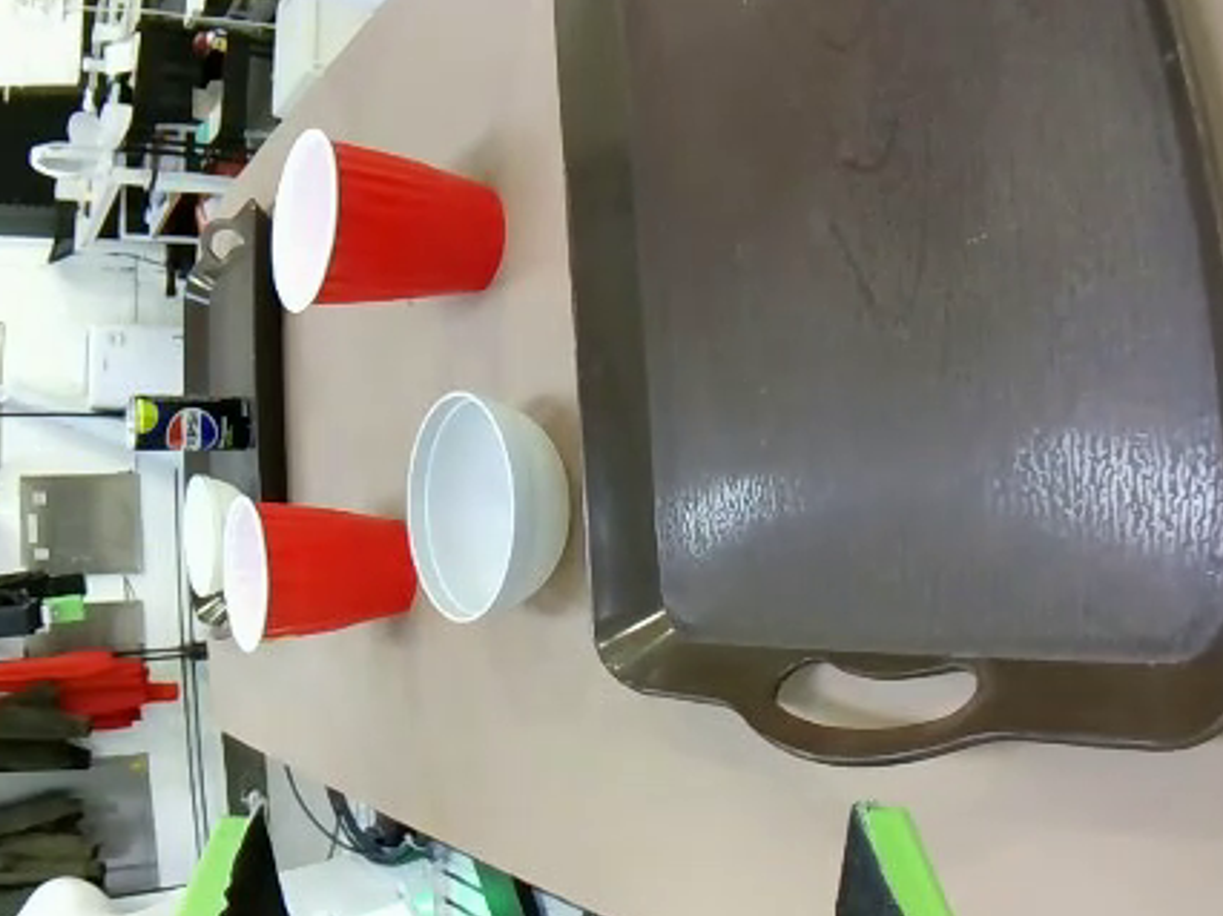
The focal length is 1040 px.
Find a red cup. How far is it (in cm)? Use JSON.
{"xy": [374, 225], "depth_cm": 49.8}
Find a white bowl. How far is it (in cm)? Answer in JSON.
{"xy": [196, 506], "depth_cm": 96.4}
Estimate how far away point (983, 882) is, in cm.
30.7
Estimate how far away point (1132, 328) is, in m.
0.256
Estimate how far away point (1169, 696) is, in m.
0.240
